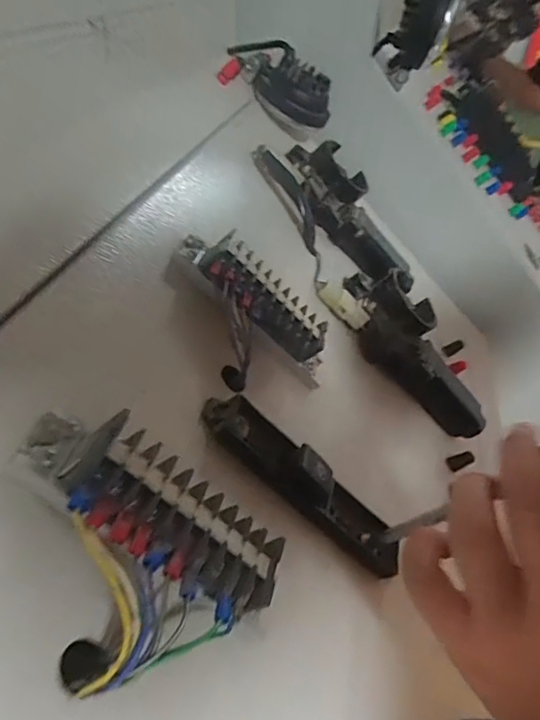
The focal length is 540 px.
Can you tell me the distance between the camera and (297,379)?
1.129 feet

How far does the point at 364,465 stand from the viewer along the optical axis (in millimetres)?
350

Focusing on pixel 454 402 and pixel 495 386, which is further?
pixel 495 386

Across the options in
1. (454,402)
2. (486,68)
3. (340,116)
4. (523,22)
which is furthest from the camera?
(486,68)

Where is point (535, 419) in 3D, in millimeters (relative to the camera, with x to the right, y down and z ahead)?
(334, 74, 675)

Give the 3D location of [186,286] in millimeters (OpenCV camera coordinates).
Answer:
(-47, -42, 305)

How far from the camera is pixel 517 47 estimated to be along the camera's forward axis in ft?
4.62

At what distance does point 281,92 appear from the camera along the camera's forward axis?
0.53m

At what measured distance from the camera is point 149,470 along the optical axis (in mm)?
193

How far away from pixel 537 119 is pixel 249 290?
6.020ft

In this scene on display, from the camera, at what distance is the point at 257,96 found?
21.44 inches

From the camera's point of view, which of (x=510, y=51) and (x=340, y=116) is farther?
(x=510, y=51)

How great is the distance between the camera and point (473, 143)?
76.2 centimetres

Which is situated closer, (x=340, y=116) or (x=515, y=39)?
(x=340, y=116)

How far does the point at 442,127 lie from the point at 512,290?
23.0 cm

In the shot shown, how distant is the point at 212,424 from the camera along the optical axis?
0.27 m

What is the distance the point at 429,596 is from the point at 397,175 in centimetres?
50.1

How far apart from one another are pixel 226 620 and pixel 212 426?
9.6 centimetres

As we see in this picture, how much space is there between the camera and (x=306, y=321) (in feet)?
1.09

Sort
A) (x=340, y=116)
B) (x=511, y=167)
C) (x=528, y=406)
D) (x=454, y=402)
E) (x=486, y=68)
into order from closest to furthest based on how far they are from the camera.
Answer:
(x=454, y=402) < (x=340, y=116) < (x=528, y=406) < (x=511, y=167) < (x=486, y=68)

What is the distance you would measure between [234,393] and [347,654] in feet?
0.46

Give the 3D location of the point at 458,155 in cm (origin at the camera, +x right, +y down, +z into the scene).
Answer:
(25.3, -27.4, 72.1)

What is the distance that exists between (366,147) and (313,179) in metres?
0.15
